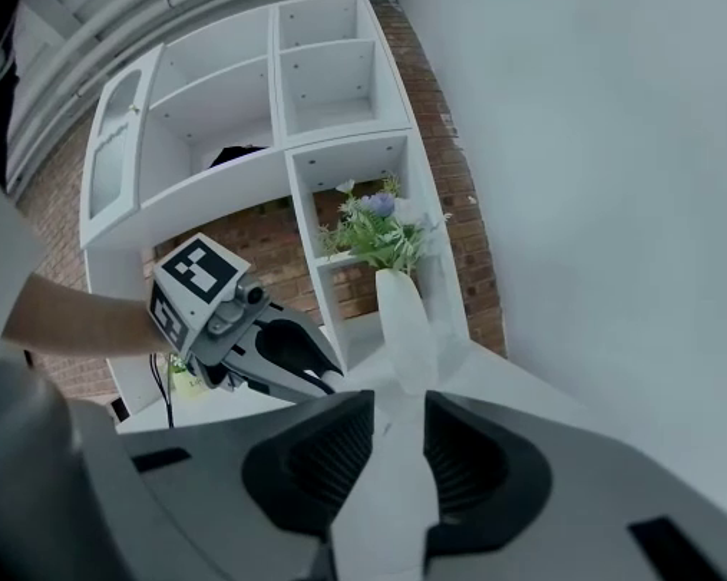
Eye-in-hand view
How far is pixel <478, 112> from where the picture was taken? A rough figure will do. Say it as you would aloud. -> five hundred thirty-two millimetres
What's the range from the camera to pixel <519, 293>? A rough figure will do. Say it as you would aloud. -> six hundred fifteen millimetres
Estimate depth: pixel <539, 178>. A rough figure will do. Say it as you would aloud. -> four hundred six millimetres
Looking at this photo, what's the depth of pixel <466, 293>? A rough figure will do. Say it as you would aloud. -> seven hundred forty-two millimetres
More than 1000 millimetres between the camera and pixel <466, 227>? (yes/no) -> no
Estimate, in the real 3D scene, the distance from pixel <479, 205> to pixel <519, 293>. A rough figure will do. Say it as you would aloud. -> three hundred sixty-one millimetres
